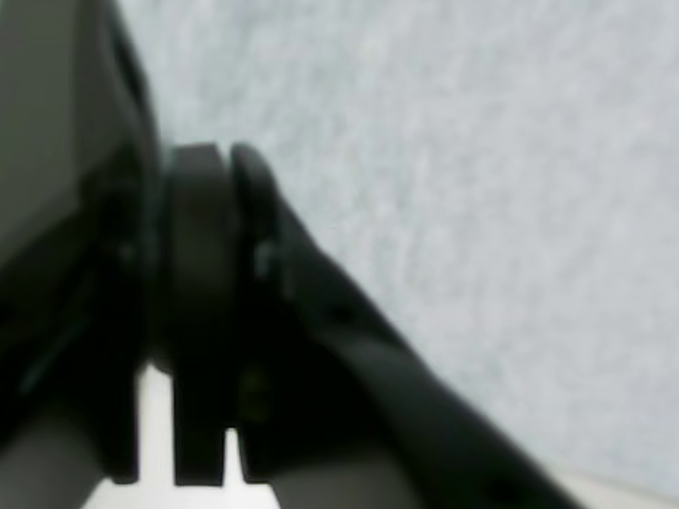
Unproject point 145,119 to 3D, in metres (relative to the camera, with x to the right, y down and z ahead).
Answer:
(-0.031, -0.022, 0.122)

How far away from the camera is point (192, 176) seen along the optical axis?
0.101 metres

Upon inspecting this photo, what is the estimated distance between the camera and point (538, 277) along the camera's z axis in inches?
7.35

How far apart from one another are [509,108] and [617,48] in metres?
0.037

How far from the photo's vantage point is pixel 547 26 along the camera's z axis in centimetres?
18.8

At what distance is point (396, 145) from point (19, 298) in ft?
0.327

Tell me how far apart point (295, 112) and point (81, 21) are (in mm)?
43

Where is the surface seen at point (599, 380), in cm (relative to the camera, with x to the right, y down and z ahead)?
(5.7, 2.8, 19.7)

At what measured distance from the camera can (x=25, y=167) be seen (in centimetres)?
11.9

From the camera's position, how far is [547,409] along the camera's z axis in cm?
18.8

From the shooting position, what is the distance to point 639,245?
0.203m

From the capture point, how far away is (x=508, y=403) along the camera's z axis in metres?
0.183

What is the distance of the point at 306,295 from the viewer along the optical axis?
8.7cm

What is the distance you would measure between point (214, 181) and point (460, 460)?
4.9cm

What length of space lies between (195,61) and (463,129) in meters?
0.068

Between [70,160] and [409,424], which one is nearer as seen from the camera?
[409,424]

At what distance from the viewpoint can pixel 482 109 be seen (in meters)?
0.178

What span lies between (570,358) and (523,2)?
3.16 inches

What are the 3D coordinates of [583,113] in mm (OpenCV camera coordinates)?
(54, -33, 194)
